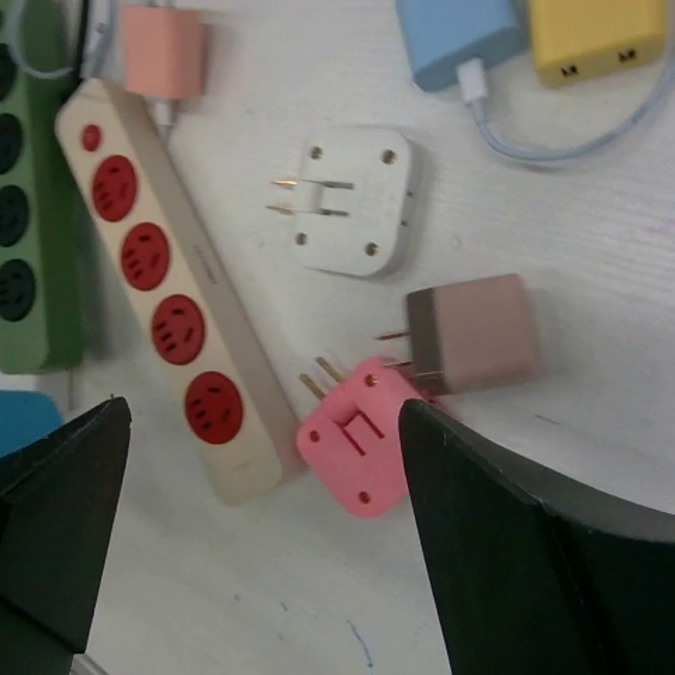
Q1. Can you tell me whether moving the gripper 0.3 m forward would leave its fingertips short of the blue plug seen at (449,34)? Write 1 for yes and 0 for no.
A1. 0

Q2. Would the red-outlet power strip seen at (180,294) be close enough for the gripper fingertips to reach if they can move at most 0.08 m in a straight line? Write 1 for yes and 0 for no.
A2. 0

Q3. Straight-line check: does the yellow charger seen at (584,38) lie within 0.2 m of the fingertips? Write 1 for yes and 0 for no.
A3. 1

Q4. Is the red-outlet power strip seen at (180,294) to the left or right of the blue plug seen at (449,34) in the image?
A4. left

